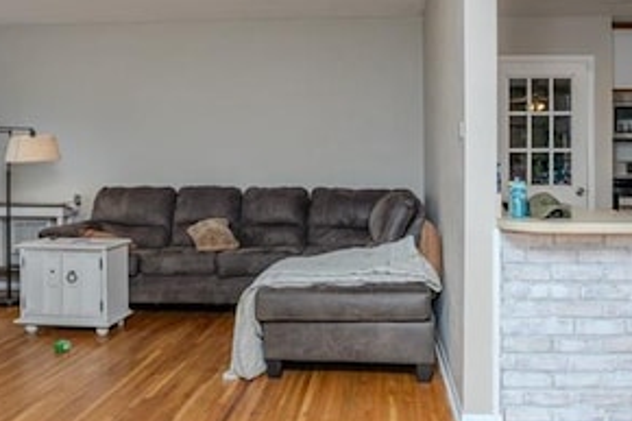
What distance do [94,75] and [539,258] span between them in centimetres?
477

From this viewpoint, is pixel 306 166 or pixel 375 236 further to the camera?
pixel 306 166

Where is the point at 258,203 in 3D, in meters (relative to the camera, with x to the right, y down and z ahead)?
(-0.49, -0.07, 5.69)

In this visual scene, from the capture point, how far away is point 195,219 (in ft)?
18.7

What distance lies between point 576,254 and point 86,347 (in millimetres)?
3160

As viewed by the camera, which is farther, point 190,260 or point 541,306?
point 190,260

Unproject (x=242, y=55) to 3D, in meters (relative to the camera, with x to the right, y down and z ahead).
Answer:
(-0.67, -1.45, 6.04)

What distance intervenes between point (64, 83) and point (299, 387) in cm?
415

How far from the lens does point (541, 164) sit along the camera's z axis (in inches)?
220

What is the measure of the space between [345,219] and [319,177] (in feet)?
2.13

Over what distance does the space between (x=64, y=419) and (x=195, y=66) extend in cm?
373

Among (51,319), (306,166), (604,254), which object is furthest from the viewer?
(306,166)

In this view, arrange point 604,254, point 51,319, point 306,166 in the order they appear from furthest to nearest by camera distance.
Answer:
1. point 306,166
2. point 51,319
3. point 604,254

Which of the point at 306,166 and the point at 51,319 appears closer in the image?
the point at 51,319

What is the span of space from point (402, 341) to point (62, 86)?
4371 millimetres

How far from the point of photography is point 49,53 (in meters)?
6.26

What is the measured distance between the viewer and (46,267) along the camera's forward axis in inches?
187

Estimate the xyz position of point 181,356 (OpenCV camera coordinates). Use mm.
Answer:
(-835, 905, 4191)

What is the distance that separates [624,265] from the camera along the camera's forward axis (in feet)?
9.54

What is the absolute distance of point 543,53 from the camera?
552cm

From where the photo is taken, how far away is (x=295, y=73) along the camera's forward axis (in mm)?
5974

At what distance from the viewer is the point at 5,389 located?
3617 millimetres

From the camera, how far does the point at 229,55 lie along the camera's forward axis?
19.9ft
